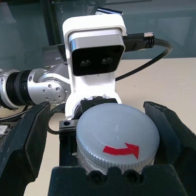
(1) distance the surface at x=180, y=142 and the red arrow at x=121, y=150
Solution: approx 30mm
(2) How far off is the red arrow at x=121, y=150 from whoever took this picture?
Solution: 93mm.
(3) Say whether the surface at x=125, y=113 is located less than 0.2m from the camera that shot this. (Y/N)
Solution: Y.
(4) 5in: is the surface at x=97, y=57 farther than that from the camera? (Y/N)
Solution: Y.
